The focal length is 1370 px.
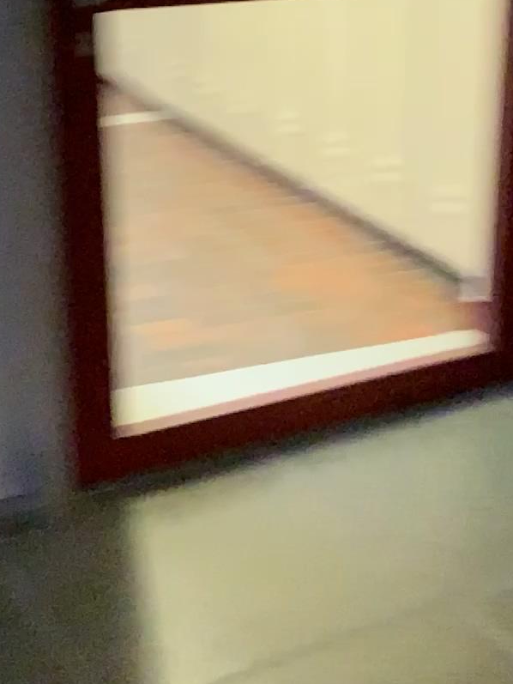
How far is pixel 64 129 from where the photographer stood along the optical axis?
252cm

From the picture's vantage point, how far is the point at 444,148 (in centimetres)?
410

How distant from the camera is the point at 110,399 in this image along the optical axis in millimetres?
3052

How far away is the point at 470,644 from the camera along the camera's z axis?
7.91 ft

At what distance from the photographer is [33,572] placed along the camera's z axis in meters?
2.65

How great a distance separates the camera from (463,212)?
4075mm

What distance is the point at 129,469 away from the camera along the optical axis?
2.98 metres

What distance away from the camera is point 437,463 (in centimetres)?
306

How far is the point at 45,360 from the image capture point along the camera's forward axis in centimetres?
269
